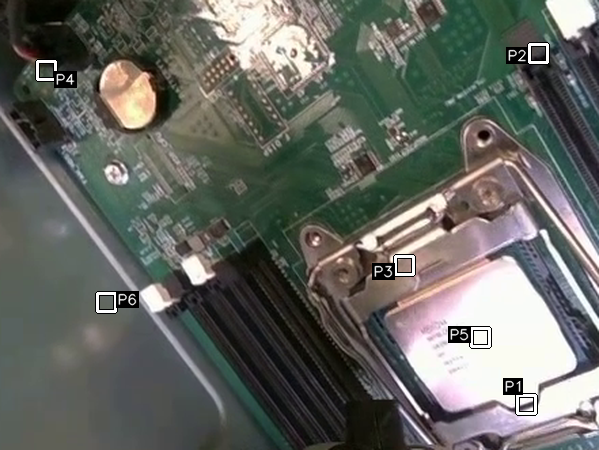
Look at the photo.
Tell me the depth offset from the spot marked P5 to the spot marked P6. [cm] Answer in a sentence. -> My estimate is 3.0 cm.
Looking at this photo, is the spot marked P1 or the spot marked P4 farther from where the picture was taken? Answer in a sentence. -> The spot marked P4 is the farther one.
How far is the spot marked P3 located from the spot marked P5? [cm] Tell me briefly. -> Somewhere around 2.9 cm.
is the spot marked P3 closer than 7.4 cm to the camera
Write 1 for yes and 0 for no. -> 0
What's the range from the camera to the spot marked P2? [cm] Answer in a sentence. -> The depth is 11.0 cm.
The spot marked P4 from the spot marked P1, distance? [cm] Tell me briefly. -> Somewhere around 17.9 cm.
